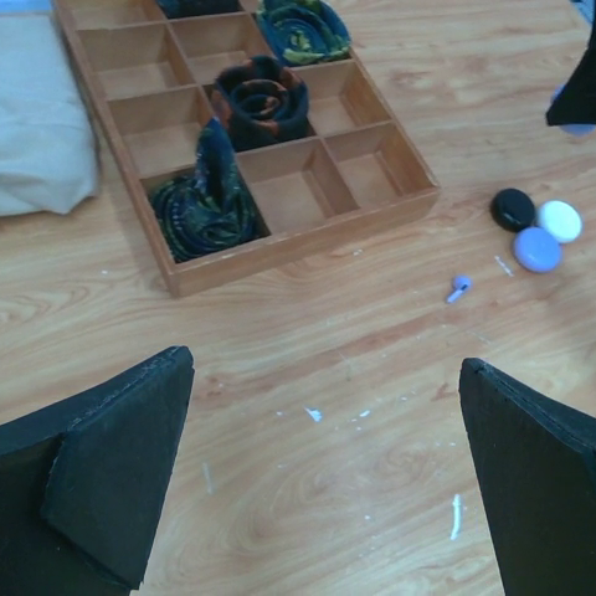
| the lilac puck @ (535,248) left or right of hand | right |
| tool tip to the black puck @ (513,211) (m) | 0.419 |
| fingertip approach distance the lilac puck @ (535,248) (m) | 0.277 |
